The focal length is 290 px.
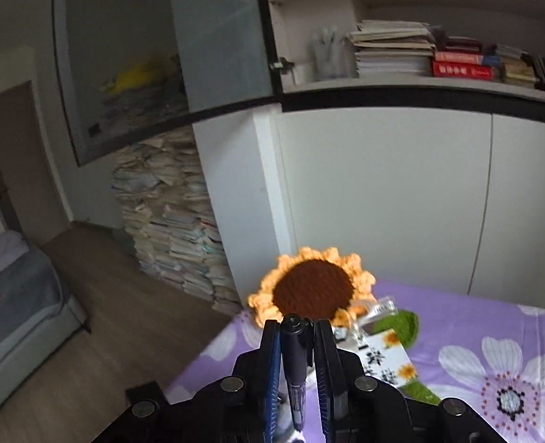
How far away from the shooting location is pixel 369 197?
682 millimetres

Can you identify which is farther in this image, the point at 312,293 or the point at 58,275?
the point at 58,275

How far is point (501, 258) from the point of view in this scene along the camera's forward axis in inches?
21.17

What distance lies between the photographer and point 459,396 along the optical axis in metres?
0.27

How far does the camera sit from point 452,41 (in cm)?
52.7

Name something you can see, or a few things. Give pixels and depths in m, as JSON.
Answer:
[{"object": "counter", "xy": [478, 331], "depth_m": 0.356}, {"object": "marker", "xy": [296, 369], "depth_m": 0.111}]

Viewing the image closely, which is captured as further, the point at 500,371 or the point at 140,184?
the point at 140,184

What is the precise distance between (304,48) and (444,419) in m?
0.81

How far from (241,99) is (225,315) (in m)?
0.97

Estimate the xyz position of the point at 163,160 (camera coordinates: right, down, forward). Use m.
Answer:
(-0.441, -0.253, 1.110)

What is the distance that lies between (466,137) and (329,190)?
366mm

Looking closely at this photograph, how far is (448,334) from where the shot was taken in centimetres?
37.1

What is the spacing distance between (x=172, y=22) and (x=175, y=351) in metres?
1.16

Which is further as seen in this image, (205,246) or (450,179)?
(205,246)

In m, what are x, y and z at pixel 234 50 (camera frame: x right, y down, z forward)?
(-0.093, -0.390, 0.577)

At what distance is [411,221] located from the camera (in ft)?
2.12

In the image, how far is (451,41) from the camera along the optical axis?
1.729 feet

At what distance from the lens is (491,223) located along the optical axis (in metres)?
0.53
